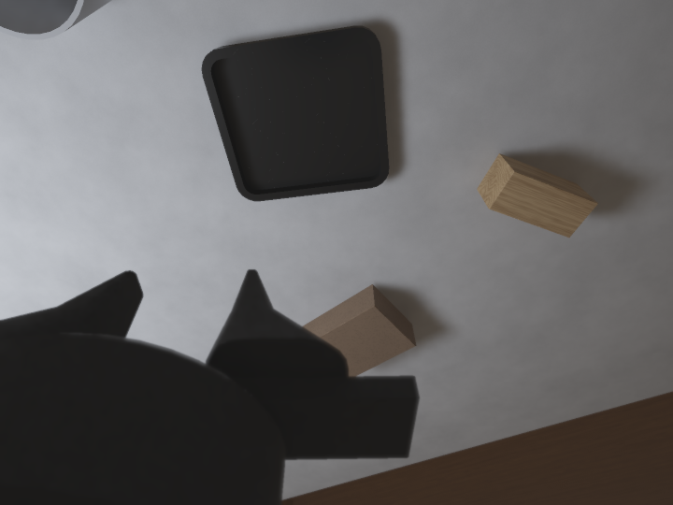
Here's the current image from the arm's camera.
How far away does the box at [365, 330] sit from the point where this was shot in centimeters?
43.7 centimetres
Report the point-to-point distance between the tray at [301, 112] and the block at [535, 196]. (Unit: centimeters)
20.7 centimetres
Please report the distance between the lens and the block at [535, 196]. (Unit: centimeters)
33.8 centimetres
